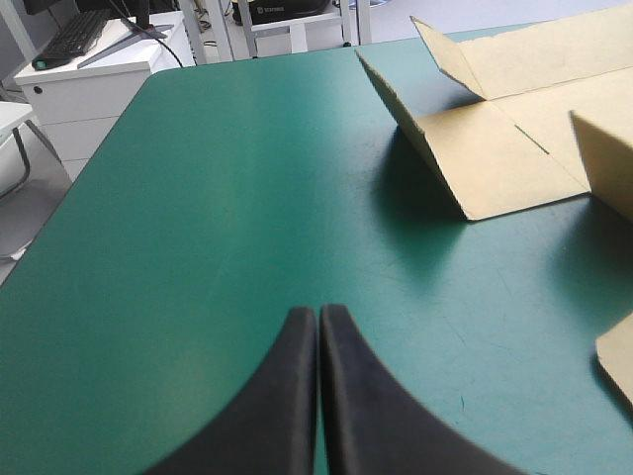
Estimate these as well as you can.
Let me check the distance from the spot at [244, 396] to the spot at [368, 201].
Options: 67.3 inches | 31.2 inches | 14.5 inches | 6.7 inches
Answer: 14.5 inches
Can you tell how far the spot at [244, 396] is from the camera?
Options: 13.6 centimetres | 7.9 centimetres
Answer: 7.9 centimetres
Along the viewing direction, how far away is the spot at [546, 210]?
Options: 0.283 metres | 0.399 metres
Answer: 0.399 metres
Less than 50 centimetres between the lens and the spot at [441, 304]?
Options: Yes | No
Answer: Yes
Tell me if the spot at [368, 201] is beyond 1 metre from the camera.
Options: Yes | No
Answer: No
